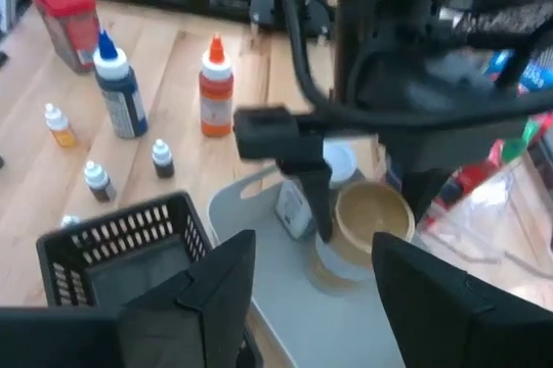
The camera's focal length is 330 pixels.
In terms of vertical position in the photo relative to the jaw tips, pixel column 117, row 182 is further up.
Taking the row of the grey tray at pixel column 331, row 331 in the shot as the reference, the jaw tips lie above it.
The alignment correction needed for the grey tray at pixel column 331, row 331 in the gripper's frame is 0.026m right and 0.167m down.
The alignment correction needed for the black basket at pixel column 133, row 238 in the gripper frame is 0.145m left and 0.086m down.
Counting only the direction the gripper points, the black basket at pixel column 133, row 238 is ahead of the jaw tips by 0.155m.
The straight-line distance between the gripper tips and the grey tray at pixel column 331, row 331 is 0.215m.
